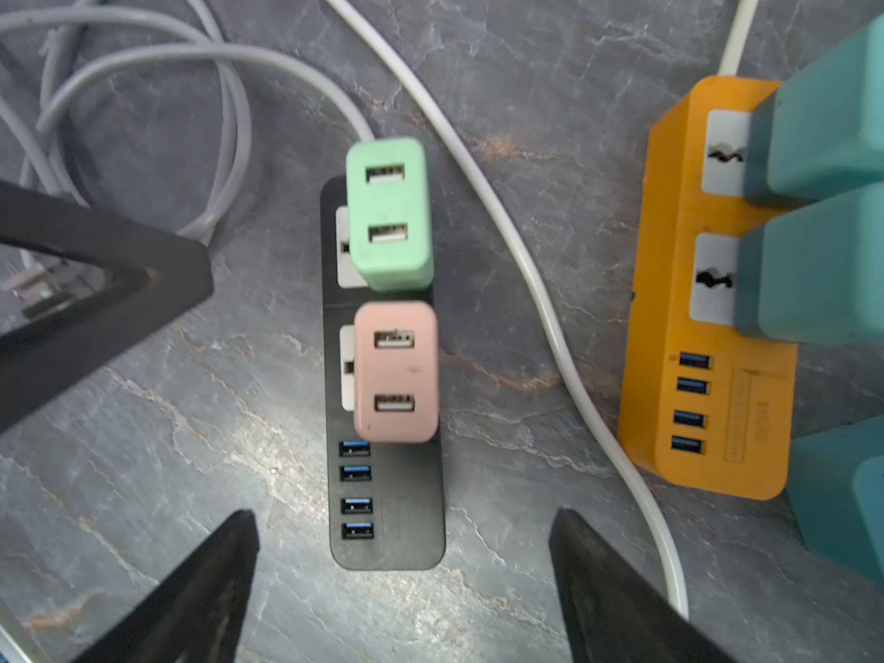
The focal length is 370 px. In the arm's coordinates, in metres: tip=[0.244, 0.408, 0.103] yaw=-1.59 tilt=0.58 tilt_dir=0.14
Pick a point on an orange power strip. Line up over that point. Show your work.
Orange power strip: at (708, 388)
Spot straight below the gripper: (412, 466)
Offset right in the image ≈ 0.118 m
Offset up in the image ≈ 0.030 m
Image right, in the arm's axes = (cos(yaw), sin(yaw)) = (cos(-1.59), sin(-1.59)) = (-0.019, -1.000)
Image up, in the arm's axes = (-sin(yaw), cos(yaw)) = (1.000, -0.019)
Move = offset right × image right + offset up × image up = 0.118 × (-0.019, -1.000) + 0.030 × (1.000, -0.019) = (0.028, -0.119) m
Goal = tip + move = (0.244, 0.408) + (0.028, -0.119) = (0.272, 0.289) m
Length of the move = √(0.028² + (-0.119)²) = 0.122 m
Already lined up (within 0.02 m)? 0.122 ≥ 0.02, so no
